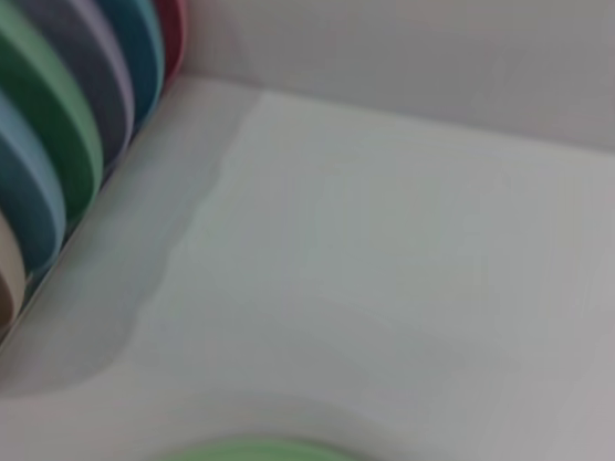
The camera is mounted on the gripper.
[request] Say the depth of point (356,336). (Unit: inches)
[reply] Maybe 12.7 inches.
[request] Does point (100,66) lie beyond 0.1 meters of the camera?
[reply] yes
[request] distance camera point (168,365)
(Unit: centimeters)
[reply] 33.2 centimeters.
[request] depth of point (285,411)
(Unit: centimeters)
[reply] Point (285,411) sits about 30.6 centimeters away.
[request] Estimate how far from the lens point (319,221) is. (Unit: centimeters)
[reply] Roughly 37.0 centimeters.
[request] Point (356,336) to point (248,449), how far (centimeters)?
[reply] That's roughly 7.3 centimeters.
